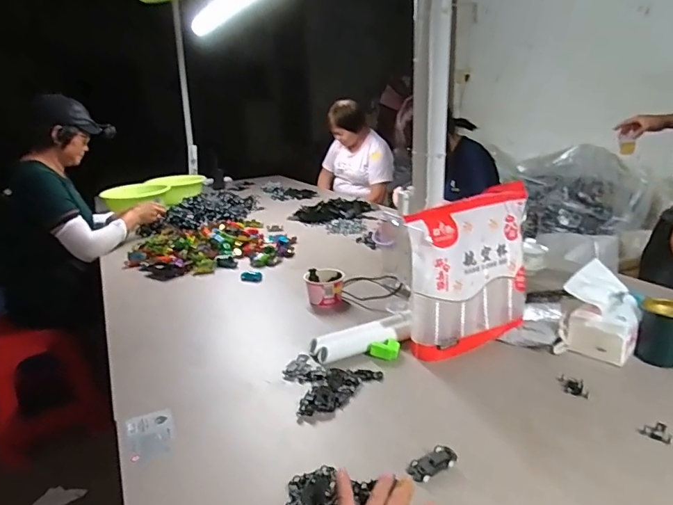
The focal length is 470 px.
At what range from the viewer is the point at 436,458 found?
0.610 m

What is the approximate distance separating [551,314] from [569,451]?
0.373 meters

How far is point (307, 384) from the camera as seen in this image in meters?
0.798

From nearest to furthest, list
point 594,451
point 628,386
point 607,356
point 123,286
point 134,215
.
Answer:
point 594,451 < point 628,386 < point 607,356 < point 123,286 < point 134,215

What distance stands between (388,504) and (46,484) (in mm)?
1409

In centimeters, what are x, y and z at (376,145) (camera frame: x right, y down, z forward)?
(19.8, -54.2, 239.3)

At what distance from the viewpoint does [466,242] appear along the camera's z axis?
2.765ft

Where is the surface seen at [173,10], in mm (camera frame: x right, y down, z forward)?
(-820, -1215, 2309)

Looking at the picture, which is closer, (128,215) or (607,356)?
(607,356)

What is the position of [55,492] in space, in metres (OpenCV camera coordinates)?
(-0.879, 0.749, 1.417)

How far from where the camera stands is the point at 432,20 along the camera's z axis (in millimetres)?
780

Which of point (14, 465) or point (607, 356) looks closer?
point (607, 356)

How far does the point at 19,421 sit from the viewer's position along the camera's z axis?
4.919 ft

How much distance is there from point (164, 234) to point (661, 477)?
4.749 ft

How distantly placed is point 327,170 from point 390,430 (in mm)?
2025

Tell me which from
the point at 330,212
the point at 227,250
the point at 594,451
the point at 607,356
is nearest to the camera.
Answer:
the point at 594,451

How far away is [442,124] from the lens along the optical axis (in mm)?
833

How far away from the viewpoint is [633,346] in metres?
0.846

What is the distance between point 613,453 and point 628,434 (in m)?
0.049

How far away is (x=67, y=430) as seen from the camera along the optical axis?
4.993 ft

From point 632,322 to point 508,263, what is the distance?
0.219 metres

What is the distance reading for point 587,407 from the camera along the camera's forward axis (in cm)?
71.9

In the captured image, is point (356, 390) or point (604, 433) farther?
point (356, 390)
